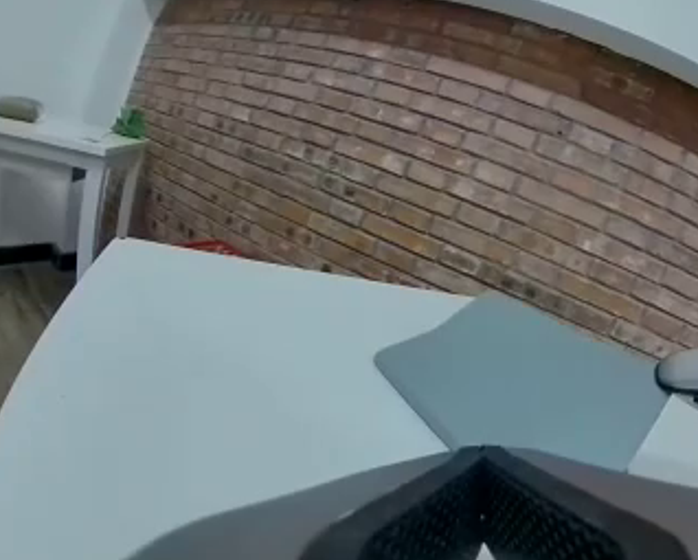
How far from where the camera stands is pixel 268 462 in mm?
191

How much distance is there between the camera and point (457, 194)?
79.2 cm

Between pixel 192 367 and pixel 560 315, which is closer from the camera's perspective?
pixel 192 367

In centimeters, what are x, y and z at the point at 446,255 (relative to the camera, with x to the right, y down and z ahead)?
(24.5, -6.3, 82.3)

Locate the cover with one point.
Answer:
[527, 378]

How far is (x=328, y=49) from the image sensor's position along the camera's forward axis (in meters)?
0.951

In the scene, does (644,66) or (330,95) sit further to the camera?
(330,95)

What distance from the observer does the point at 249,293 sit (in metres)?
0.394

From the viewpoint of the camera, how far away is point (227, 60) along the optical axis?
1.177 metres

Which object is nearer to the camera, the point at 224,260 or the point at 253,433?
the point at 253,433

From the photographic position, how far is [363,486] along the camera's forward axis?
0.089 m

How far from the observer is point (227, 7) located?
118.1 centimetres

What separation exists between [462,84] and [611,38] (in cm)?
39.1

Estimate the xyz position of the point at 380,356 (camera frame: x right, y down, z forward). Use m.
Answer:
(0.030, 0.078, 0.334)

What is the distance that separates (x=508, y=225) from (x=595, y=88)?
16.60 inches

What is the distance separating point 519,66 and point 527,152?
0.777 feet

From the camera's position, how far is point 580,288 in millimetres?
657

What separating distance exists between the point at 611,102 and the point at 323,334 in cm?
82.9
